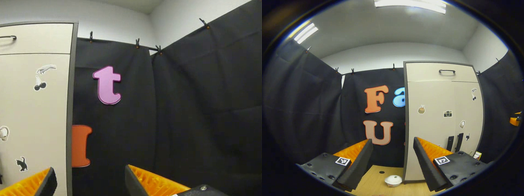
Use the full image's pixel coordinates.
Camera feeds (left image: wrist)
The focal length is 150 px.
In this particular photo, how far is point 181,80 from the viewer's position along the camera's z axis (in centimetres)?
96.9

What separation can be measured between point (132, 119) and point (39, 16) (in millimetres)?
1606

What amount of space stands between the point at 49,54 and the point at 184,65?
840 millimetres

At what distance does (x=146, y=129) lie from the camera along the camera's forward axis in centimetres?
97.7

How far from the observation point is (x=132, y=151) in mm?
897

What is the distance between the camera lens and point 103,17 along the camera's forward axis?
5.029 ft

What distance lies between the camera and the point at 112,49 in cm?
101.6

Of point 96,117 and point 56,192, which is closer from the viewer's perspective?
point 56,192

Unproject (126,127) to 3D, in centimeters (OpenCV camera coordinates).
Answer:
(-2.4, 21.4, 91.7)

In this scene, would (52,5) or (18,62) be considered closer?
(18,62)

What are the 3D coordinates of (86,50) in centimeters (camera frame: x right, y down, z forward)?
(-29.6, -37.8, 92.2)

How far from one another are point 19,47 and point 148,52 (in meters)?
0.997

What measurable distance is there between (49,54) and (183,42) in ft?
3.020

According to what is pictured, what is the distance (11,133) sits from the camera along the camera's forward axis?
290 mm

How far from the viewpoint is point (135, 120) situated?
0.956 m

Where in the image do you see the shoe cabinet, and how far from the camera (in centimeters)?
(8, 123), 29.1 centimeters

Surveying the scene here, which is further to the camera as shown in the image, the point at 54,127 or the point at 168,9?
the point at 168,9

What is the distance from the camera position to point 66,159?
349mm
